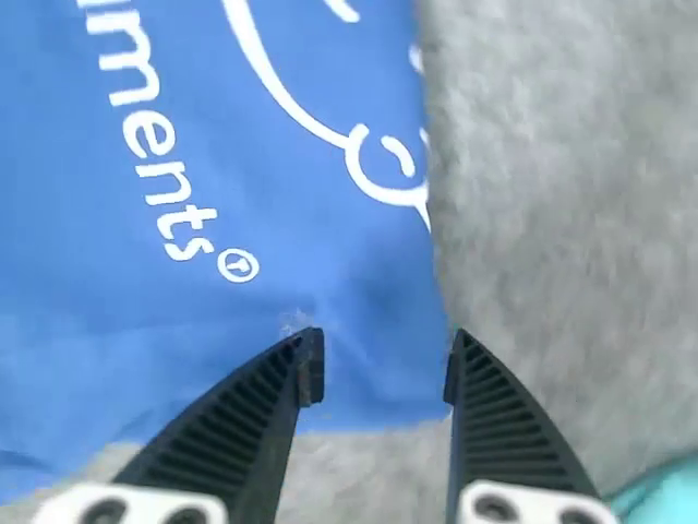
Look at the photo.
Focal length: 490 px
So how far away from us is the spot at pixel [194, 385] in this picture?
A: 70.9cm B: 8.2cm C: 16.8cm D: 34.5cm
C

Determine whether the blue shirt at [219, 218] is located at a distance greater than 40cm from the camera.
A: No B: Yes
A

Could you estimate how far the spot at pixel [283, 502] is from the camera?
A: 20.5cm B: 34.2cm
A

Give me the range from the camera to the spot at pixel [212, 481].
A: 4.5cm B: 8.1cm
B

